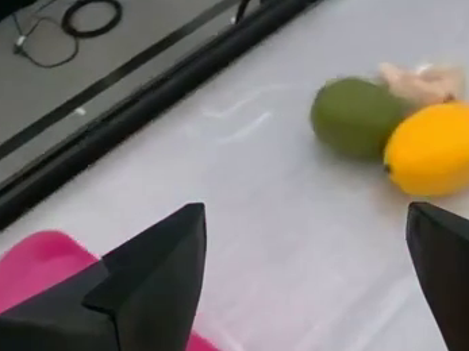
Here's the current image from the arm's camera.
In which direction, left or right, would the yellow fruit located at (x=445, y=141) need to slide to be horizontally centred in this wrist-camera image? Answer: left
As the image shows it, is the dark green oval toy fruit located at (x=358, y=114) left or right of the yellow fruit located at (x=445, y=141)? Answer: left
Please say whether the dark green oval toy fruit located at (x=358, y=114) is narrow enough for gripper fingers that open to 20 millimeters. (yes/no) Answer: No.
